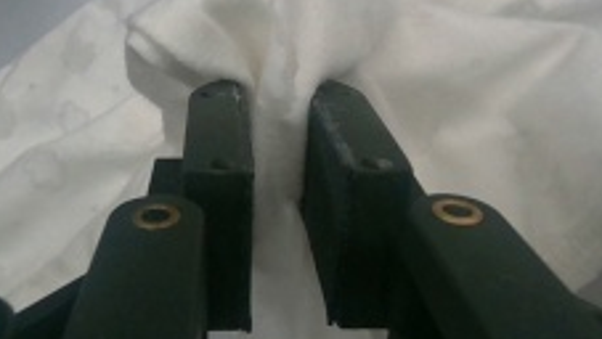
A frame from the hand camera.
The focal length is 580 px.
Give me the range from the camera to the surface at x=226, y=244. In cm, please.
7.8 cm
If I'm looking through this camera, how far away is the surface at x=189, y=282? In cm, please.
6.0 cm
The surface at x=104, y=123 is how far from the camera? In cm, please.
19.1 cm
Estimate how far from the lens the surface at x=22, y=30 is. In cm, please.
23.1 cm
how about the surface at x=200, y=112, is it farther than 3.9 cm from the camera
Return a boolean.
true
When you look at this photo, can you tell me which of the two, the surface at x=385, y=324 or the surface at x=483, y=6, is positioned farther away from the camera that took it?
the surface at x=483, y=6
